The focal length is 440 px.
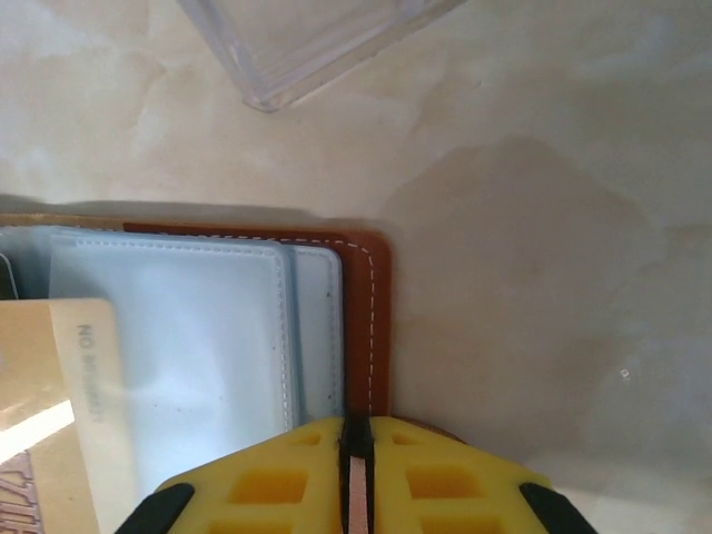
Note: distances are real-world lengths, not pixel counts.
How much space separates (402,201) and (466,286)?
0.79 inches

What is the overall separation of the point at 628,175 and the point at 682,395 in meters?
0.042

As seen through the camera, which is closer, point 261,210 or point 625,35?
point 625,35

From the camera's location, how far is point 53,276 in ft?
0.316

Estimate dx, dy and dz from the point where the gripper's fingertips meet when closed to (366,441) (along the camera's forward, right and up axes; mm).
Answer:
(-12, 1, 4)

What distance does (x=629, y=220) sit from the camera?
73 millimetres

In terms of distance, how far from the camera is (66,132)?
0.095 m

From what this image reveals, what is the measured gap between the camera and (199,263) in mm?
87

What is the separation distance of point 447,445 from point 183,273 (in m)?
0.060

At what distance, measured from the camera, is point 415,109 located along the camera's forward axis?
0.076m

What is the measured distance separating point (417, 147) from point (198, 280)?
0.164 feet

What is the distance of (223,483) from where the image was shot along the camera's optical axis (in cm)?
6.5

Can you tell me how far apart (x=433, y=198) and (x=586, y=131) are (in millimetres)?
27

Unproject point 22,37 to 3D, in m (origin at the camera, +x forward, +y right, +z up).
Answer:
(0.091, -0.070, 0.049)

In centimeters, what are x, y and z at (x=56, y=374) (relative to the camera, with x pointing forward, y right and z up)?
(10.2, -7.1, -2.4)

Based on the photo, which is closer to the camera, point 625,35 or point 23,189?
point 625,35

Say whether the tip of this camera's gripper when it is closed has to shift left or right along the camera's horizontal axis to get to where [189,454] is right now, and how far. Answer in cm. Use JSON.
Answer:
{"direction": "left", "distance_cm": 3.9}

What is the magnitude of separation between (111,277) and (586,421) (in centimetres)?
10.1

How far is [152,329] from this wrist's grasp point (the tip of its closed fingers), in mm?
50

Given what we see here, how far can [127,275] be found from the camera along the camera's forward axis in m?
0.092

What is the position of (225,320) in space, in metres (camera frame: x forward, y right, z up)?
(0.088, -0.026, -0.010)

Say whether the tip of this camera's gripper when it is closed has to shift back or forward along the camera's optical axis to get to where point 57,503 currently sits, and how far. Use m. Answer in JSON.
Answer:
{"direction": "forward", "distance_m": 0.021}

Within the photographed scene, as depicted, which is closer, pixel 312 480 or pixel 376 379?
pixel 312 480

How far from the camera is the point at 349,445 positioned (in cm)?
9.3

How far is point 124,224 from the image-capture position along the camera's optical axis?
98 millimetres
